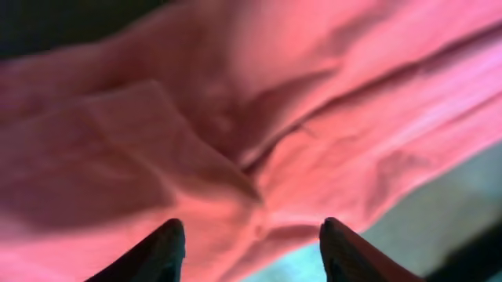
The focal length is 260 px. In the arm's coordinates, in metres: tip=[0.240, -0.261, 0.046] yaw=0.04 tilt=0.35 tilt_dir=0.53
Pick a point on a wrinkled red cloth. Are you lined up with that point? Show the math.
Wrinkled red cloth: pixel (234, 102)
Where the gripper would land: (224, 178)
Gap right in the picture ~ 0.008 m
Gap up in the picture ~ 0.041 m
Picture right, in the arm's axes = (cos(yaw), sin(yaw)) = (cos(0.04), sin(0.04)) = (0.999, 0.040)
Picture up, in the arm's axes = (-sin(yaw), cos(yaw)) = (-0.040, 0.999)
Move = gap right * picture right + gap up * picture up = 0.008 * (0.999, 0.040) + 0.041 * (-0.040, 0.999) = (0.006, 0.041) m
Target = tip + move = (0.240, -0.261) + (0.006, 0.041) = (0.246, -0.220) m
Length of the move = sqrt(0.006**2 + 0.041**2) = 0.041 m
Lined up (within 0.02 m)? 0.041 >= 0.02, so no
